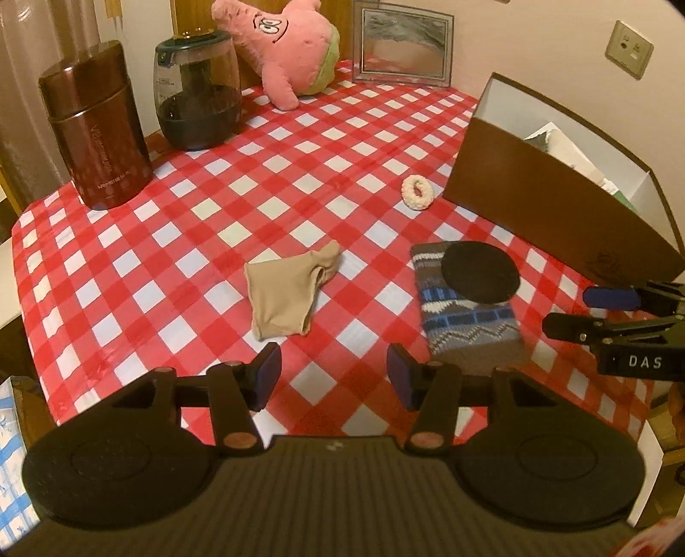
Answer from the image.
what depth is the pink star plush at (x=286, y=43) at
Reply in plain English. The pink star plush at (x=286, y=43) lies at roughly 0.391 meters from the camera.
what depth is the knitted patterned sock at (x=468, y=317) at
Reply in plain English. The knitted patterned sock at (x=468, y=317) lies at roughly 0.263 meters from the camera.
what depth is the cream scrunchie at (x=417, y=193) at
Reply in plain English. The cream scrunchie at (x=417, y=193) lies at roughly 0.372 meters from the camera.
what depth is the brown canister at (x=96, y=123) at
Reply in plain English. The brown canister at (x=96, y=123) lies at roughly 0.247 meters from the camera.
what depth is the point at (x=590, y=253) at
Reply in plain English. The point at (x=590, y=253) lies at roughly 0.294 meters from the camera.
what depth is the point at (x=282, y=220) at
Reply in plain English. The point at (x=282, y=220) lies at roughly 0.334 meters from the camera.
